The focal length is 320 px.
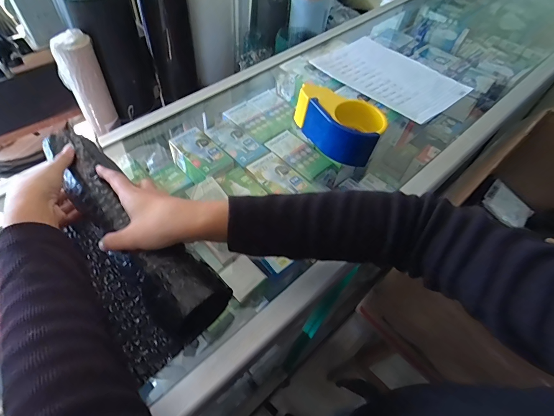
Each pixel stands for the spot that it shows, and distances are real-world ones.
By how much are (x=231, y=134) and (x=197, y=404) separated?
0.443 meters

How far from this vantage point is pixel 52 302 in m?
0.214

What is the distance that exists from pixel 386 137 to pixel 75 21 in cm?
105.9

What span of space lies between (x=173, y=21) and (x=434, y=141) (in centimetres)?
102.0

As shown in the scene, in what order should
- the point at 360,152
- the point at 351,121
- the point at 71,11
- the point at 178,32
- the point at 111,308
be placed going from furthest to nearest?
the point at 178,32
the point at 71,11
the point at 351,121
the point at 360,152
the point at 111,308

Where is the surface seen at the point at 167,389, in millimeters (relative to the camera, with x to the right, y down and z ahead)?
(-102, 168, 288)

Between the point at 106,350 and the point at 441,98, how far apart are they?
668 mm

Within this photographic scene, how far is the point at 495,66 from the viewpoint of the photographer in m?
0.847

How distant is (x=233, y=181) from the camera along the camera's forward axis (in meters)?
0.534

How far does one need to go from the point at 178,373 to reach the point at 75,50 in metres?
1.059

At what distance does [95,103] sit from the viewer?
3.604 ft

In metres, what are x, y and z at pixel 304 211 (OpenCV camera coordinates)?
(0.023, 0.003, 0.287)

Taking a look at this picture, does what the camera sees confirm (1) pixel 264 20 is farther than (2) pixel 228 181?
Yes

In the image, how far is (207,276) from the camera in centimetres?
29.3

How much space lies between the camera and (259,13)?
1.088 meters

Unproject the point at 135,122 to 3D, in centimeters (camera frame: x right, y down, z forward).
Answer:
(-25.4, -15.2, 55.0)

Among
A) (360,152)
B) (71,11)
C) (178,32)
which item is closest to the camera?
(360,152)

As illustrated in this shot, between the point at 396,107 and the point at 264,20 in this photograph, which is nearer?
the point at 396,107

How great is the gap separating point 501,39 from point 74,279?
139.0cm

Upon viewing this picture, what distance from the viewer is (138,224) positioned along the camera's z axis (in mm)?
275

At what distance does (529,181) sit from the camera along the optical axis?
30.75 inches

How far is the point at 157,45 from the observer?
124.2cm

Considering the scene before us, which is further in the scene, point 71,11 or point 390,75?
point 71,11
